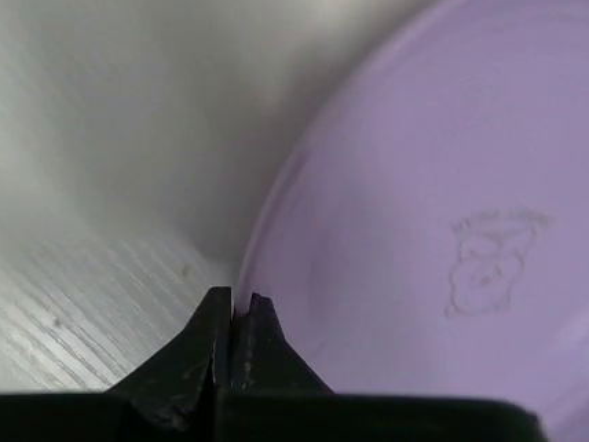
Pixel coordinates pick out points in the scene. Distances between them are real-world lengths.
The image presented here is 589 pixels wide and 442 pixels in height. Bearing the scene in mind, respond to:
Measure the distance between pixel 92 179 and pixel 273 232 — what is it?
0.050 meters

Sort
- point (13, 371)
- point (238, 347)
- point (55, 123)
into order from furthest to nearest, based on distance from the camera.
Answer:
point (13, 371) > point (55, 123) > point (238, 347)

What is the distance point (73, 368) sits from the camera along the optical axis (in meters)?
0.153

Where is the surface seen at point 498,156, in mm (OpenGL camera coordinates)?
(61, 19, -166)

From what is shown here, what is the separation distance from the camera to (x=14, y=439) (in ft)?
0.101

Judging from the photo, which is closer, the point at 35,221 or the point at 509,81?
the point at 35,221

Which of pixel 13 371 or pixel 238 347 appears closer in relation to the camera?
pixel 238 347

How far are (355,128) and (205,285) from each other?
2.40 inches

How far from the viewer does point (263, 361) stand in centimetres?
9.2

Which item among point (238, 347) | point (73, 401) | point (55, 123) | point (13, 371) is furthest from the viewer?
point (13, 371)

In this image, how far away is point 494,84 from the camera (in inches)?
6.06

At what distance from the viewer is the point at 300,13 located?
13.1 cm

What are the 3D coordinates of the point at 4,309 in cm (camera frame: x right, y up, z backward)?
(-7.7, -2.3, -13.8)

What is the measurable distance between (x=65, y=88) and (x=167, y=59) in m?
0.024

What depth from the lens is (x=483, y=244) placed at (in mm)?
180

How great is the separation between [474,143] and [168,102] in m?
0.088

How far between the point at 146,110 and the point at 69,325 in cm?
6.5

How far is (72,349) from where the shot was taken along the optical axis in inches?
5.91

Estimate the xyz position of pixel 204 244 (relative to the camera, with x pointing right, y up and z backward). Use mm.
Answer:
(-25, -7, -149)

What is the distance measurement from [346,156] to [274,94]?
2.6 cm

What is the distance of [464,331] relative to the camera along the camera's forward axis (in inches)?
7.70

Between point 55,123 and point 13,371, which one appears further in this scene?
point 13,371

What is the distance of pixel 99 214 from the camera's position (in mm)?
136
